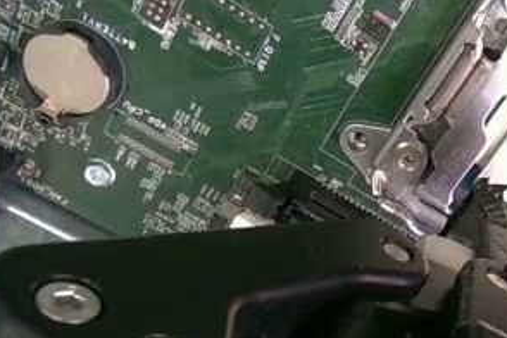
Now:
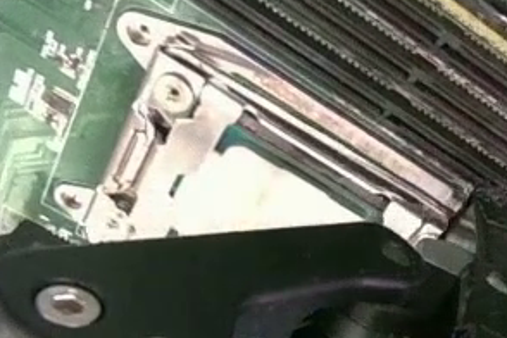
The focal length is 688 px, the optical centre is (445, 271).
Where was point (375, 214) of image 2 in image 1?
out of view
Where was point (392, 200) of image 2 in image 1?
out of view
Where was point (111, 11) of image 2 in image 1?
out of view
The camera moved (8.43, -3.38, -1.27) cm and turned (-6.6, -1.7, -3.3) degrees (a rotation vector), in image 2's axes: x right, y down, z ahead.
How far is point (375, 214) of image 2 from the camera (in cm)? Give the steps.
Same point in image 1: out of view, so can't triangulate
Depth ≈ 16.7 cm
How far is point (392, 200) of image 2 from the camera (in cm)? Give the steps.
Same point in image 1: out of view, so can't triangulate
Depth ≈ 16.6 cm
